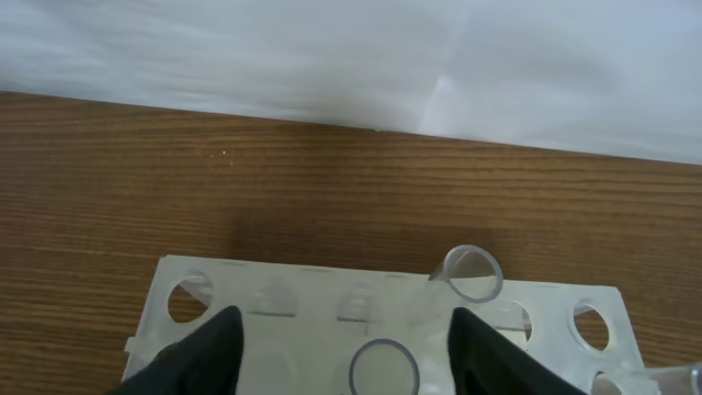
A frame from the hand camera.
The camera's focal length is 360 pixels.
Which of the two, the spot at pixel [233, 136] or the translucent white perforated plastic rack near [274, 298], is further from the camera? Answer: The spot at pixel [233, 136].
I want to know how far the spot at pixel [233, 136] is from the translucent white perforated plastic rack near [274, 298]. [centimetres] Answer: 18.1cm.
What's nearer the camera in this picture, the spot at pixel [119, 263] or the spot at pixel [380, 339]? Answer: The spot at pixel [380, 339].
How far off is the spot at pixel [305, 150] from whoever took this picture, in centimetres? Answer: 27.6cm.
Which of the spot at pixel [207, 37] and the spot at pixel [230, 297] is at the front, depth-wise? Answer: The spot at pixel [230, 297].
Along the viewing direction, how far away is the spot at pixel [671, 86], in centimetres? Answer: 23.0cm.
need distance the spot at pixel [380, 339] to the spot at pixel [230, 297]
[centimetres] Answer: 5.7cm.
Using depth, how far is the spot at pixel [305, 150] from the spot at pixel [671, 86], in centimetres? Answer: 25.1cm.
